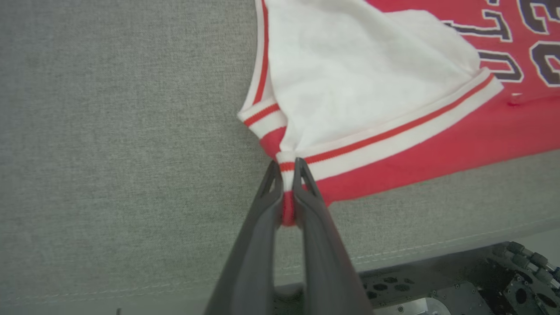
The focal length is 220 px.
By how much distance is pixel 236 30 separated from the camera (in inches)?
5.30

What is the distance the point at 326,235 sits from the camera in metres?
0.07

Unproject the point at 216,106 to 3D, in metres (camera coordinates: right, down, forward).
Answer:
(-0.038, -0.027, 0.130)

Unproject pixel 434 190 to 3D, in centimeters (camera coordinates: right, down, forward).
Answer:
(10.5, 2.8, 14.1)

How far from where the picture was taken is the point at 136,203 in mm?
124

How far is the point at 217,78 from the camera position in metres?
0.13

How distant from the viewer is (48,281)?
4.64 inches

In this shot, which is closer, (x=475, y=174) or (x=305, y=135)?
(x=305, y=135)

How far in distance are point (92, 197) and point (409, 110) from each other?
20.2 centimetres

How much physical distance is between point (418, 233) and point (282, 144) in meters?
0.11

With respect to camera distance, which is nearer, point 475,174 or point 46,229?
point 46,229

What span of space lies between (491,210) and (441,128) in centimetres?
7.3

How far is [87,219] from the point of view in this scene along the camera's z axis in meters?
0.12

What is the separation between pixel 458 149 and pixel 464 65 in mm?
59

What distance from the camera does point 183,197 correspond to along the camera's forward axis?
0.13 meters

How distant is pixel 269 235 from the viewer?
6.7 cm

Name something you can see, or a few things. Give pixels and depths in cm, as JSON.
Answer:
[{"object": "garment", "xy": [359, 65], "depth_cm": 13.6}]
